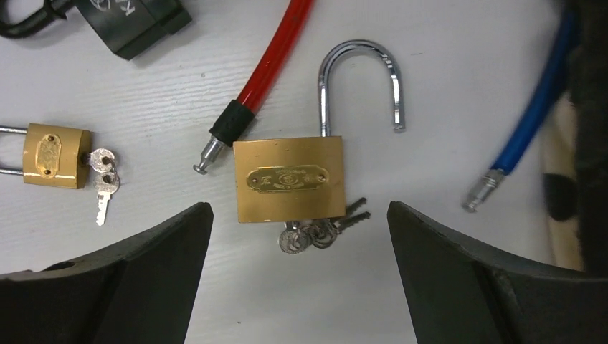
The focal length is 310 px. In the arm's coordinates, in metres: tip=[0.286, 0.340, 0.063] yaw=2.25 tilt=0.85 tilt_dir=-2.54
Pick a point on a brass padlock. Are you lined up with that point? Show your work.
Brass padlock: at (57, 145)
Where the gripper would land if lowered straight down: (294, 198)
Offset right in the image ~ -0.140 m
Offset up in the image ~ 0.032 m
Image right, in the arm's axes = (cos(yaw), sin(yaw)) = (cos(2.25), sin(2.25)) = (-0.628, 0.778)
Image up, in the arm's axes = (-sin(yaw), cos(yaw)) = (-0.778, -0.628)
Move = offset right * image right + offset up * image up = -0.140 * (-0.628, 0.778) + 0.032 * (-0.778, -0.628) = (0.063, -0.129) m
Goal = tip + move = (0.286, 0.340) + (0.063, -0.129) = (0.349, 0.211) m
Distance to move = sqrt(0.063**2 + (-0.129)**2) = 0.144 m
Lined up (within 0.02 m)? 0.144 >= 0.02, so no
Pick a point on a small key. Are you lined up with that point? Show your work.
Small key: at (102, 159)
Where the gripper would land if lowered straight down: (294, 198)
Offset right in the image ~ -0.118 m
Offset up in the image ~ 0.024 m
Image right, in the arm's axes = (cos(yaw), sin(yaw)) = (cos(2.25), sin(2.25)) = (-0.628, 0.778)
Image up, in the arm's axes = (-sin(yaw), cos(yaw)) = (-0.778, -0.628)
Move = offset right * image right + offset up * image up = -0.118 * (-0.628, 0.778) + 0.024 * (-0.778, -0.628) = (0.055, -0.107) m
Goal = tip + move = (0.286, 0.340) + (0.055, -0.107) = (0.341, 0.233) m
Distance to move = sqrt(0.055**2 + (-0.107)**2) = 0.120 m
Lined up (within 0.02 m)? 0.120 >= 0.02, so no
